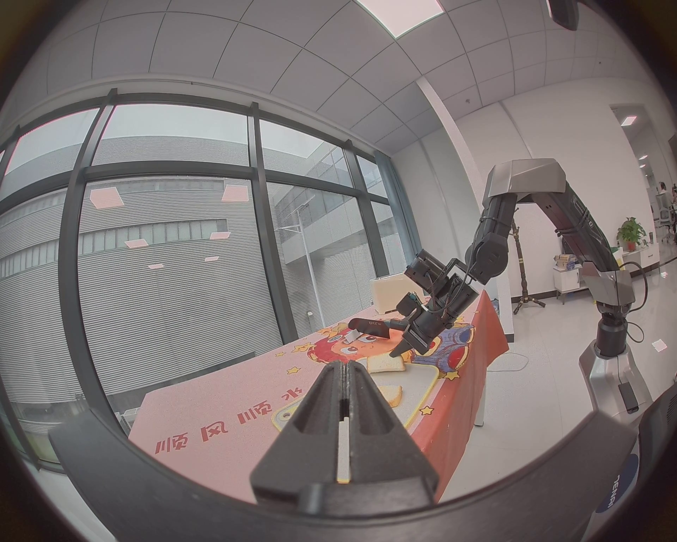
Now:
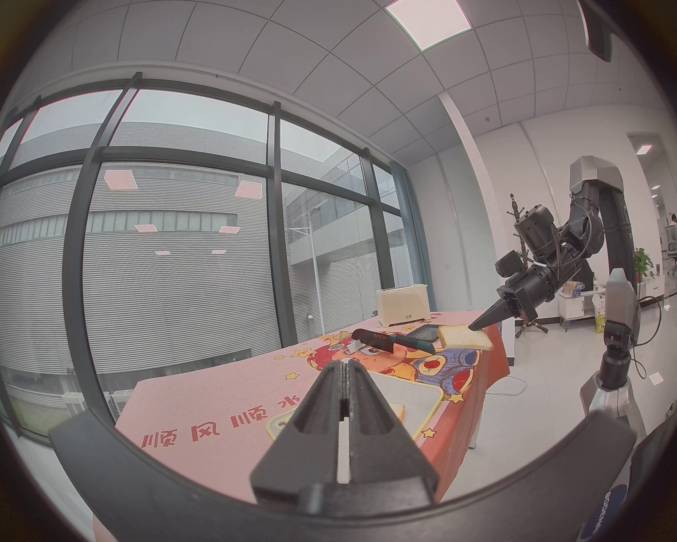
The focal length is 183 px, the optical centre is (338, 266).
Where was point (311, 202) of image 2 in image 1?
[298, 200]
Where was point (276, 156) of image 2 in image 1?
[259, 157]
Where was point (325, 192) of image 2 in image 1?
[312, 188]
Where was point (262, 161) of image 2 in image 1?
[246, 163]
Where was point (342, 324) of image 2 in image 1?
[341, 317]
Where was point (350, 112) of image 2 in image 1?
[329, 106]
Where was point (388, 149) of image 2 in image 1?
[370, 139]
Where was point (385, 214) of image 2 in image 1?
[373, 204]
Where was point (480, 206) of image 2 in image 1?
[467, 188]
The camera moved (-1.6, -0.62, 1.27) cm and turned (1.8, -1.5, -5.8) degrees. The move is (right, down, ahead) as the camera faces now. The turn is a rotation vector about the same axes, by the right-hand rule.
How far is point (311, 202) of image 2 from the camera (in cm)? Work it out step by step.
In image 1: (298, 200)
Lens distortion: small
Corrected for the turn = (298, 200) rotated by (-1.8, 1.5, 5.8) degrees = (310, 203)
Disparity in x = 310 - 311 = -1 px, too small to triangulate
Estimated depth ≈ 176.8 cm
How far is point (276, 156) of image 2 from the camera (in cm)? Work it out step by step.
In image 1: (259, 157)
Lens distortion: too large to triangulate
Estimated depth ≈ 145.6 cm
